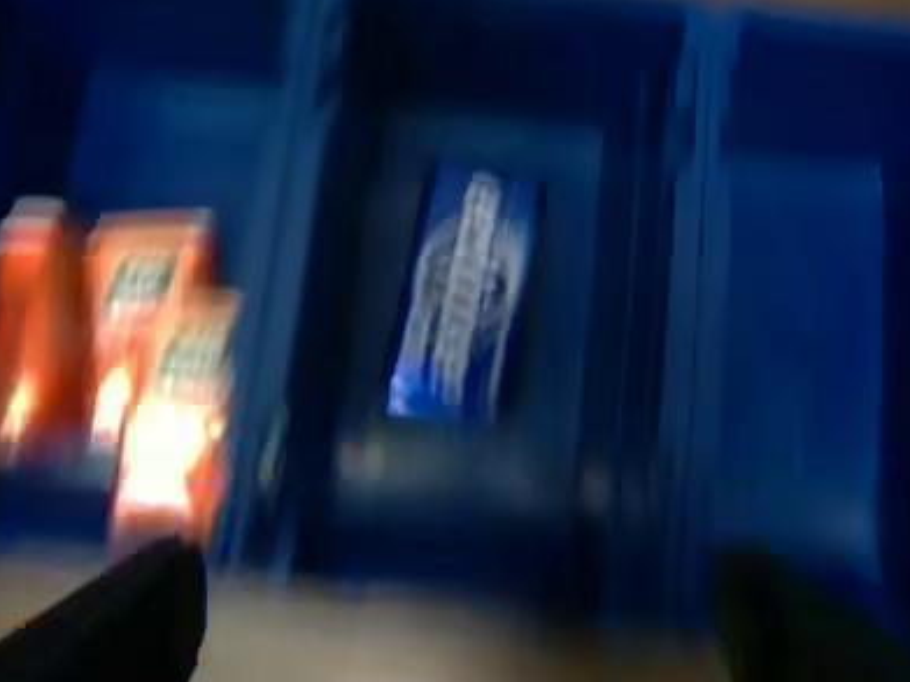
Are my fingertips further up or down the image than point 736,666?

up

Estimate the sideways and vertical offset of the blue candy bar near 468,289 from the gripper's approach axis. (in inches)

left: 0.1 and down: 1.3

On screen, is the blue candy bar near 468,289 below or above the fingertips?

above

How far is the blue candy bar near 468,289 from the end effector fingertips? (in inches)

5.5

